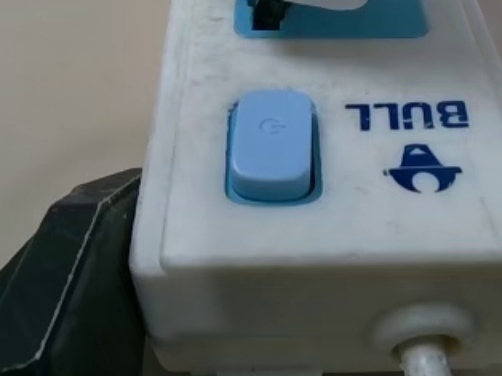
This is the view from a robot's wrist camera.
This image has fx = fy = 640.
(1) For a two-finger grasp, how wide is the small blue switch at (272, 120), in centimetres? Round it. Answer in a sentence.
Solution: In reality, the small blue switch at (272, 120) is 1 cm wide.
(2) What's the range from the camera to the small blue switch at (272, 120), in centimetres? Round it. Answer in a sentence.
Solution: In this image, the depth of the small blue switch at (272, 120) is roughly 8 cm.
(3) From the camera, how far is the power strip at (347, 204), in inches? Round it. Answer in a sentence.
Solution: In this image, the depth of the power strip at (347, 204) is roughly 3 in.
